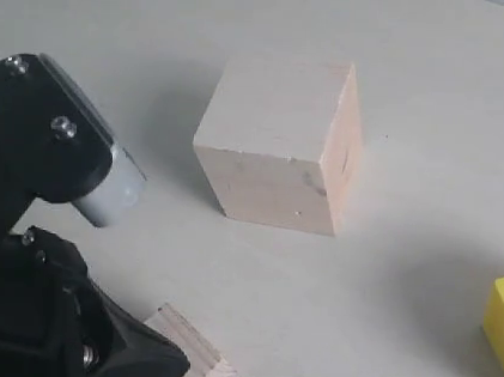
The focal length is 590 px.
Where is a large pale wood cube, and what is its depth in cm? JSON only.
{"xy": [278, 138], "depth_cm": 34.0}
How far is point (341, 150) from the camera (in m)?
0.37
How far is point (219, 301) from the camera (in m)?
0.39
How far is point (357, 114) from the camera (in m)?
0.40
